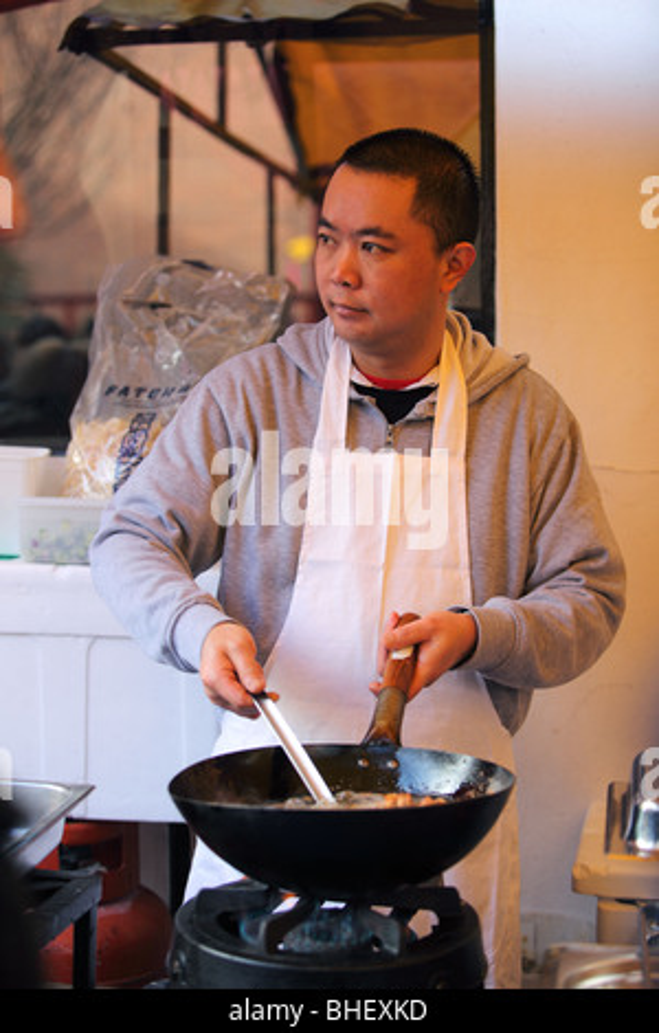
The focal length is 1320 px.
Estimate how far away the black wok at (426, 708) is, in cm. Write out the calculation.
Edges: (194, 853), (517, 853)
Actual size ≈ 29.4 cm
Apparent size = 517 − 194 = 323 px
Depth = focal length × actual size ÷ apparent size = 1320 × 29.4 ÷ 323 = 120.1 cm
